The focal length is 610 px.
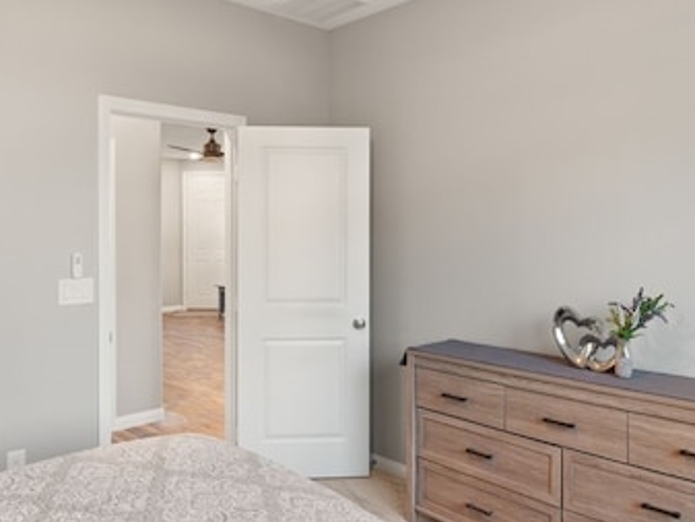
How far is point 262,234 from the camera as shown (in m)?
3.49

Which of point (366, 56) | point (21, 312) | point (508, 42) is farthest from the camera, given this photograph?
point (366, 56)

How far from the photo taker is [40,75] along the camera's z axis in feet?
8.70

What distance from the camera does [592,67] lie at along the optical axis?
2.86 m

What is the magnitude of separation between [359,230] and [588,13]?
1563 mm

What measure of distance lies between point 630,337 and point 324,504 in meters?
1.54

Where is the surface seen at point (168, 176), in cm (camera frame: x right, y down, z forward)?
(-306, -144, 1006)

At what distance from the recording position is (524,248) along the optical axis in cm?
311

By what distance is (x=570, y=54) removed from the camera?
293 centimetres

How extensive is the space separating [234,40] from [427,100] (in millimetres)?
1167

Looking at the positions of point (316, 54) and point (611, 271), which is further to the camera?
point (316, 54)

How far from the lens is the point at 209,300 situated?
1022cm

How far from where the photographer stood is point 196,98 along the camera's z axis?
3290 millimetres

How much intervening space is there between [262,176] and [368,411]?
1.51 metres

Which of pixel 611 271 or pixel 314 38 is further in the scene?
pixel 314 38

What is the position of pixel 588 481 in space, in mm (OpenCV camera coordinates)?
(901, 835, 2477)

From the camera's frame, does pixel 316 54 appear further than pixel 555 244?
Yes

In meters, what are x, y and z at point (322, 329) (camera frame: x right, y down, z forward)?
(-0.16, 0.39, 3.59)

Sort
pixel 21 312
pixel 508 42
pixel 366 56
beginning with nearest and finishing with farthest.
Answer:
pixel 21 312 → pixel 508 42 → pixel 366 56

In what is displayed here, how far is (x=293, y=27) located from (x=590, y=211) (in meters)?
2.10

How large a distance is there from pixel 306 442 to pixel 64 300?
1613mm

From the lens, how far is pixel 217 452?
1936 millimetres

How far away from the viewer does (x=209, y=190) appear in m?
10.2
